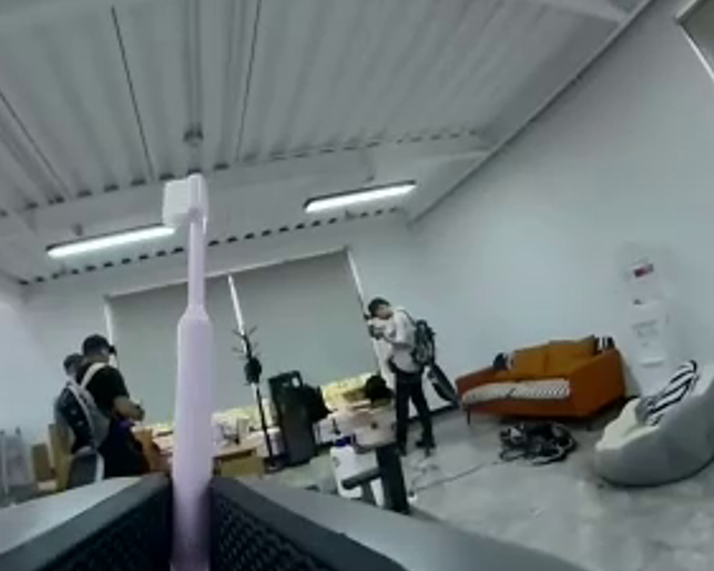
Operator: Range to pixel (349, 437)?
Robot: The camera is 186.0 in from pixel (349, 437).
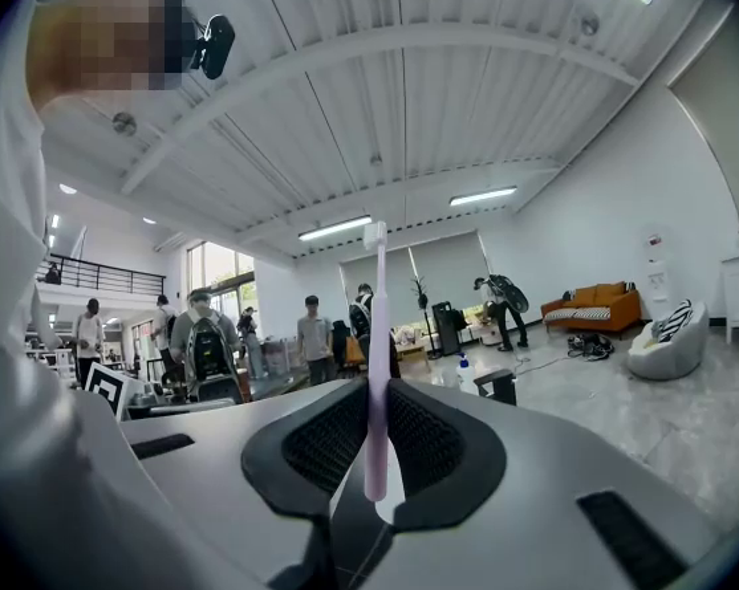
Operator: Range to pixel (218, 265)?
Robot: The camera is 217.2 in from pixel (218, 265).
